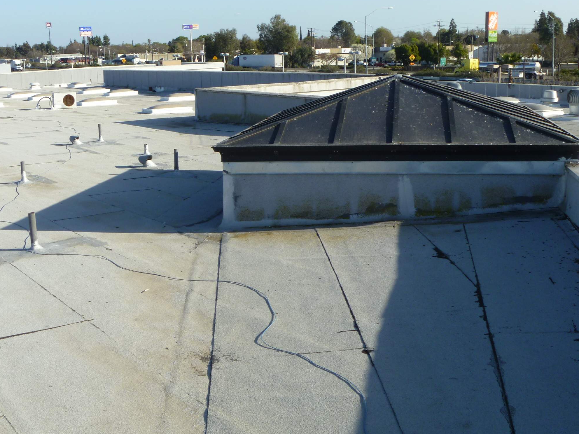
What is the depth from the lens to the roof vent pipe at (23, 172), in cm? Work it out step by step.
Opposite edges: (23, 161), (22, 184)
Actual size parallel to the image plane ~ 33.0 cm
Apparent size = sqrt((23 - 22)**2 + (184 - 161)**2) = 23 px
Focal length ~ 760 px
Distance from the camera = focal length * actual size / apparent size = 760 * 33.0 / 23 = 1090.4 cm
